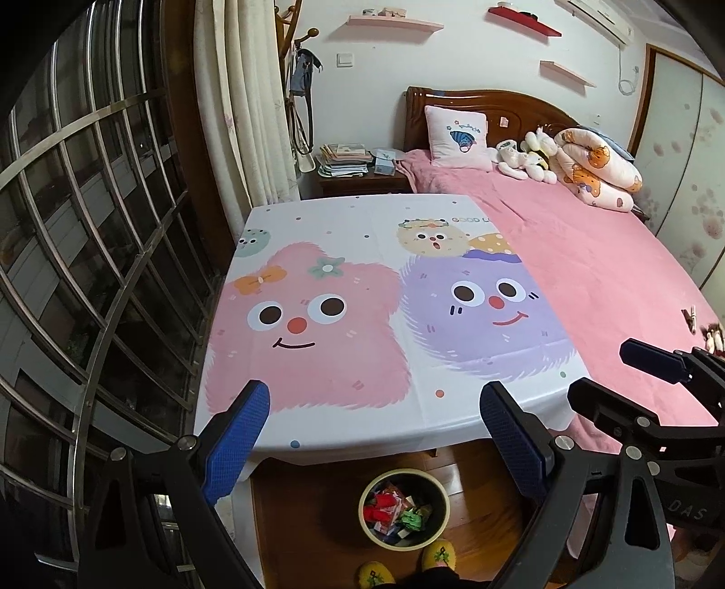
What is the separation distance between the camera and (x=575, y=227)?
3.622ft

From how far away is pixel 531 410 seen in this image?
16.11 inches

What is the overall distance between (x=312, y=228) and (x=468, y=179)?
99.2 cm

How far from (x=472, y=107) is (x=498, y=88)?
0.336 metres

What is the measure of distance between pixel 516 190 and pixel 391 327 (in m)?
1.264

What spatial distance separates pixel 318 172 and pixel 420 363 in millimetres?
1310

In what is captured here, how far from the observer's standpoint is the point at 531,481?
0.070m

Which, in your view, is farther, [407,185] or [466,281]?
[407,185]

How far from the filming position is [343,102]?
136.2 centimetres

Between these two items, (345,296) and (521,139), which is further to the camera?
(521,139)

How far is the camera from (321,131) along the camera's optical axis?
1470 millimetres

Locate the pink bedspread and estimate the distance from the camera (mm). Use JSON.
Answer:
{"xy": [589, 254], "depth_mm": 957}

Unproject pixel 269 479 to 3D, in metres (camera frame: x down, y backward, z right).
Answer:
(0.618, -0.821, -0.375)

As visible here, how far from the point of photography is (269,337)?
47.4 cm

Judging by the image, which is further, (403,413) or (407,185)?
(407,185)

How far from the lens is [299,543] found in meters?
0.672

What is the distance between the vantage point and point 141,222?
549 millimetres

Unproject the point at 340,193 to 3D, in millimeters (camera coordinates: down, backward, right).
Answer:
(-622, -1436, -182)
